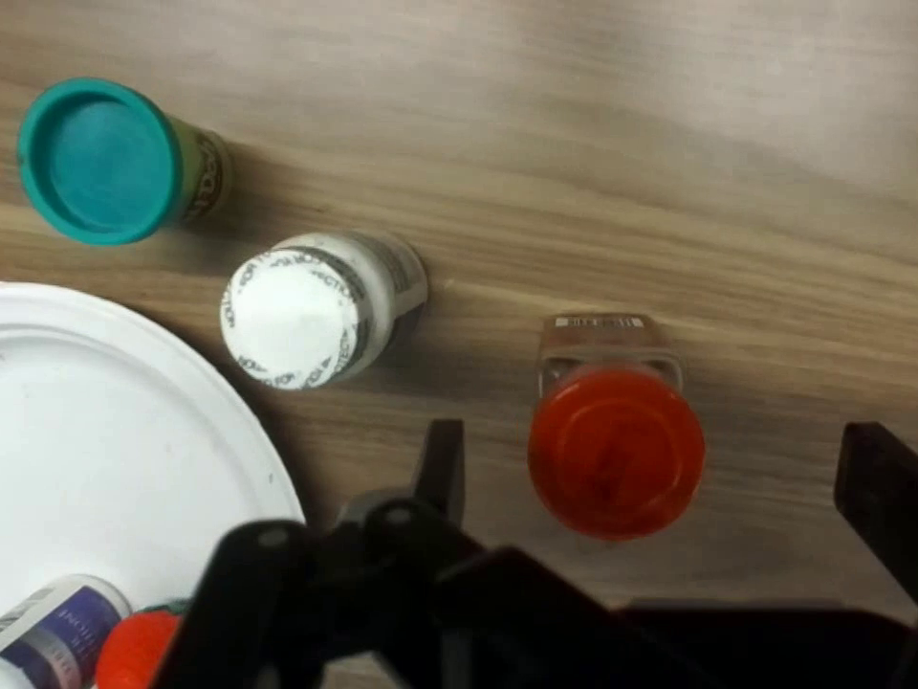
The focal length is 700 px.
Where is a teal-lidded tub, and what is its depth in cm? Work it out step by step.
Pixel: (103, 162)
Edge pixels: (78, 242), (153, 103)
Size in the image = √((153 − 78)² + (242 − 103)²) = 158 px
Actual size ≈ 5.1 cm
Distance = focal length × actual size / size in the image = 700 × 5.1 / 158 = 22.6 cm
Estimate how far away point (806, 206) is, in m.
0.257
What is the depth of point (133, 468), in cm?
29.6
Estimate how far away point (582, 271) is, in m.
0.267
